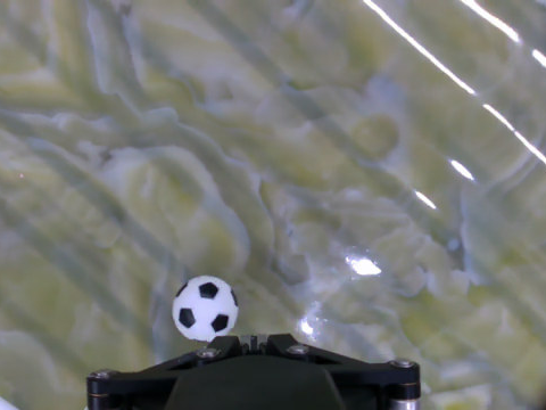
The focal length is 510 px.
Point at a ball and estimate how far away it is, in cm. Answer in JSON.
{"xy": [205, 300], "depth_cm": 26.8}
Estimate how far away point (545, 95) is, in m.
0.30
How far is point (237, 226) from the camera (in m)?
0.30
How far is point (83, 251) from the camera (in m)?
0.29
